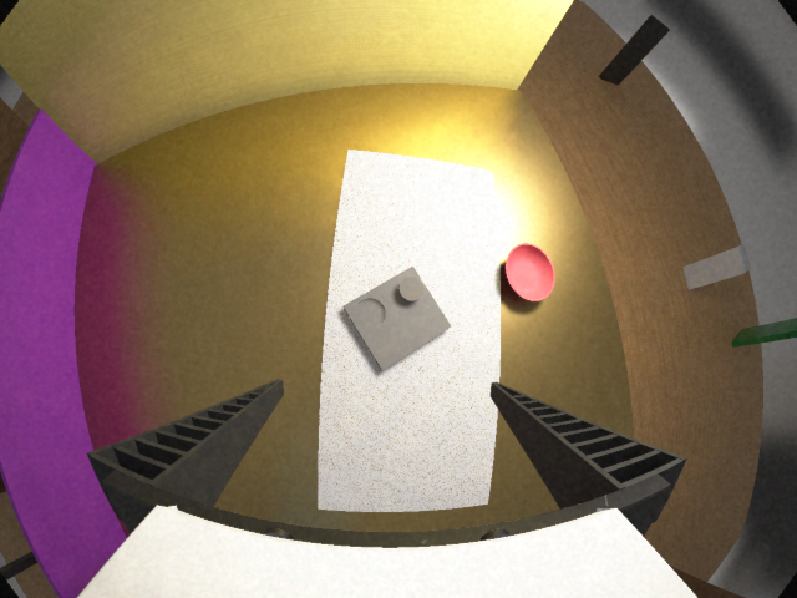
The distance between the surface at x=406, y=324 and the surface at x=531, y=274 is 0.23 metres.
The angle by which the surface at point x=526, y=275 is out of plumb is 90°.
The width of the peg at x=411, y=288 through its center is 0.03 metres.
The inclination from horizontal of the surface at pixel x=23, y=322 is 90°.
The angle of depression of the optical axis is 76°.
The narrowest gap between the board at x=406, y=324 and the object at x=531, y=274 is 0.11 metres.
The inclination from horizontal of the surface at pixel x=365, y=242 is 0°.
